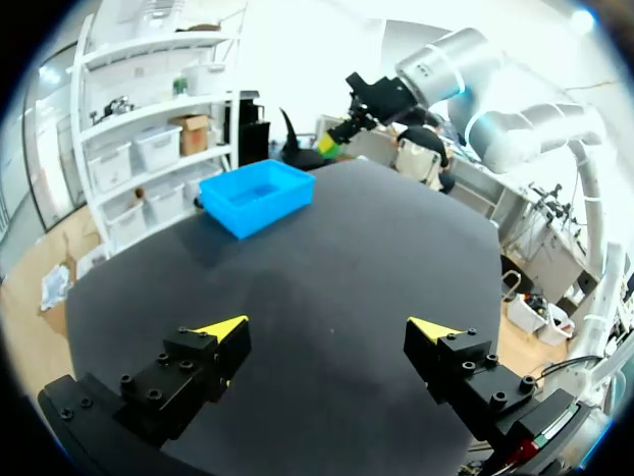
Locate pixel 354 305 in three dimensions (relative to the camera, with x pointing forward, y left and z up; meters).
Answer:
(0.319, -0.057, -0.105)

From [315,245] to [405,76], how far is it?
0.344 meters

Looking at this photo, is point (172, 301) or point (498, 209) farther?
point (498, 209)

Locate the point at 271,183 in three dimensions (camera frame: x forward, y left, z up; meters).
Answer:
(0.597, 0.131, 0.155)

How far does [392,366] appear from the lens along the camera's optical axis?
24.1 centimetres

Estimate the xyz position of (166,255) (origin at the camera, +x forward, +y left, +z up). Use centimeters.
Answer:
(33.5, 28.5, -3.1)

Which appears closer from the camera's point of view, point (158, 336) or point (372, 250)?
point (158, 336)

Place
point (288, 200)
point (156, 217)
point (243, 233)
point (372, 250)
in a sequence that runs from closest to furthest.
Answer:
point (243, 233) → point (372, 250) → point (288, 200) → point (156, 217)

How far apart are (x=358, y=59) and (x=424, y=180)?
2.352m

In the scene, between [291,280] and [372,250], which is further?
[372,250]

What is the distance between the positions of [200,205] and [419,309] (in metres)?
1.441

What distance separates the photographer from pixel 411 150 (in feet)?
5.973

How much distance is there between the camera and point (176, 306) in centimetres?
26.1

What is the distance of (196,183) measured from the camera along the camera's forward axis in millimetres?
1341

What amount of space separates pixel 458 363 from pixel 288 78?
2712mm

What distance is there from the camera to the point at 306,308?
0.304 m

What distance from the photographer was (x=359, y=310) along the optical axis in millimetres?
313

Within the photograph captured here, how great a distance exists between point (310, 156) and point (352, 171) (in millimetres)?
993

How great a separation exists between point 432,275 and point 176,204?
61.40 inches

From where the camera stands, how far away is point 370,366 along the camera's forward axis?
0.241 m

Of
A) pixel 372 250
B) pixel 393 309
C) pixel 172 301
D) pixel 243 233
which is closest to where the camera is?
pixel 172 301

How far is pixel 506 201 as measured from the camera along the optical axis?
6.206ft

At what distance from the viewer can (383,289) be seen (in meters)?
0.351
